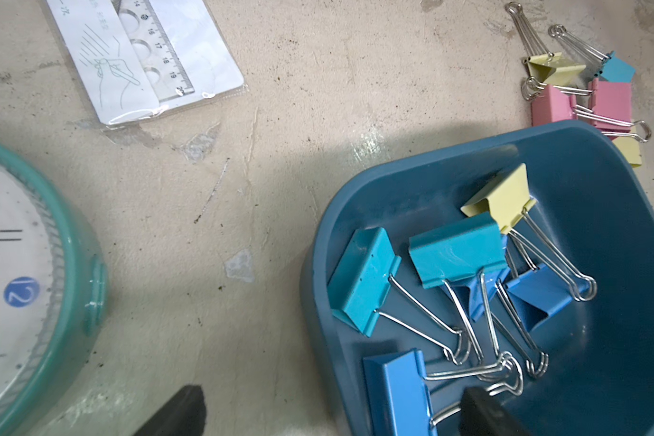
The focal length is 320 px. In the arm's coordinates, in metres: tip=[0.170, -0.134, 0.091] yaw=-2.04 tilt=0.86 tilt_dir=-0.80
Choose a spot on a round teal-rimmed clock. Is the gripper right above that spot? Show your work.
Round teal-rimmed clock: pixel (83, 265)
Where the gripper would land: (289, 377)
Error right in the image ≈ -0.088 m
Error up in the image ≈ 0.042 m
Image right, in the arm's axes = (cos(yaw), sin(yaw)) = (cos(-2.04), sin(-2.04)) = (-0.452, -0.892)
Image up, in the arm's axes = (-sin(yaw), cos(yaw)) = (0.892, -0.452)
Move = error right * image right + error up * image up = -0.088 * (-0.452, -0.892) + 0.042 * (0.892, -0.452) = (0.077, 0.060) m
New position = tip + move = (0.170, -0.134) + (0.077, 0.060) = (0.247, -0.074) m
Distance to move = sqrt(0.077^2 + 0.060^2) = 0.098 m
Lined up (within 0.02 m)? 0.098 >= 0.02, so no
